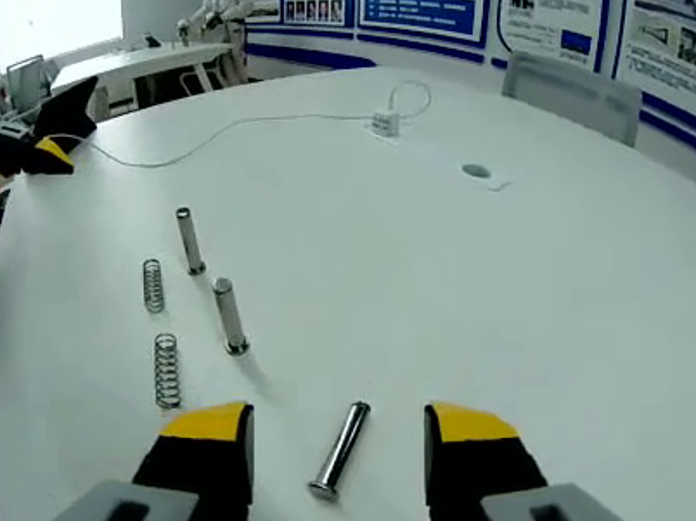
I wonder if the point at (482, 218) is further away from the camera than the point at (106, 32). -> Nope
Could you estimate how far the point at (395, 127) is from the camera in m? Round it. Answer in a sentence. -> The depth is 0.54 meters.
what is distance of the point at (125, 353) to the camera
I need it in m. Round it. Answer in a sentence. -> Its depth is about 0.22 meters.
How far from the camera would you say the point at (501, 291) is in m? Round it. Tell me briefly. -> Roughly 0.28 meters from the viewpoint.
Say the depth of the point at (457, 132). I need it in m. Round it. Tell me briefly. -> 0.60 meters or so.
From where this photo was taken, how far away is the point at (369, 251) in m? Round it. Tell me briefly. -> Close to 0.32 meters.
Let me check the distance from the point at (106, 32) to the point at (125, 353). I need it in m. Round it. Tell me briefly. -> ~4.63 meters
